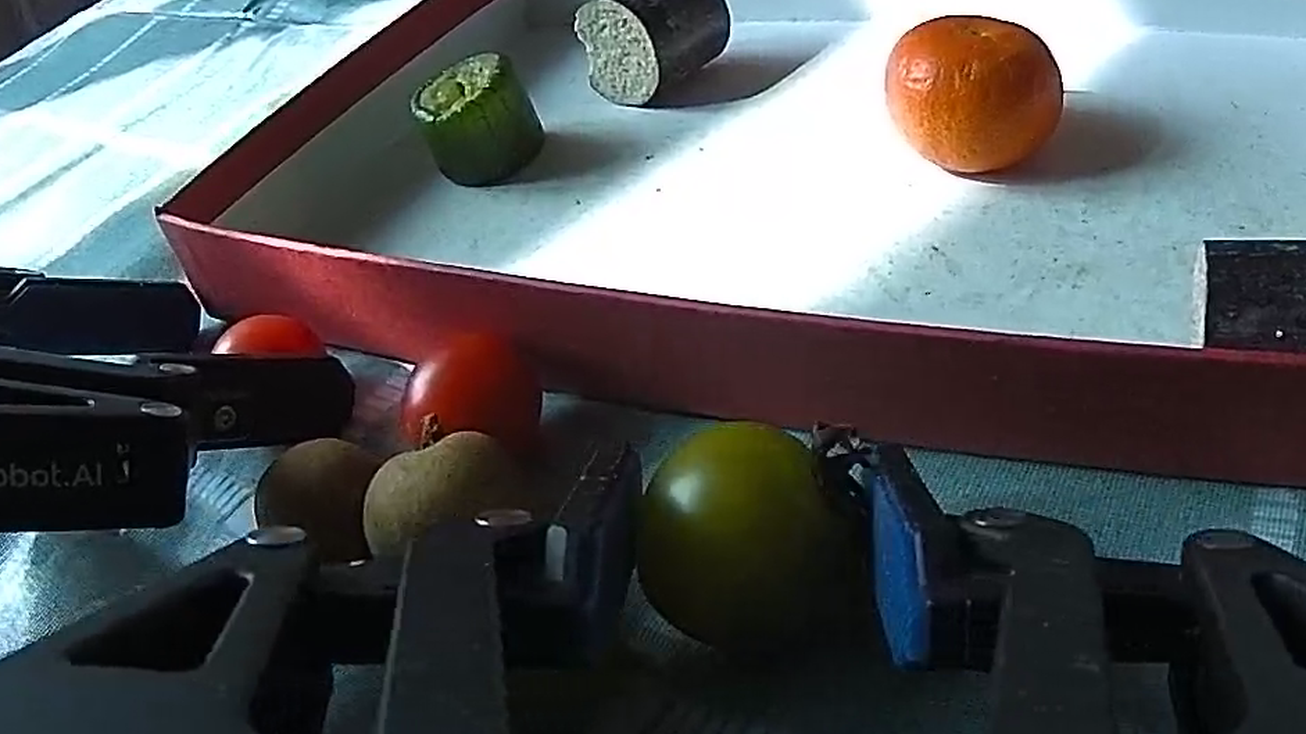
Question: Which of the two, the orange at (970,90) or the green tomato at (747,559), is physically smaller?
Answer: green tomato

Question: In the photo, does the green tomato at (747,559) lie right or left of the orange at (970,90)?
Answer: left

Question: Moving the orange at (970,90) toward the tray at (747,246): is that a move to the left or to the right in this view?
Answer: left

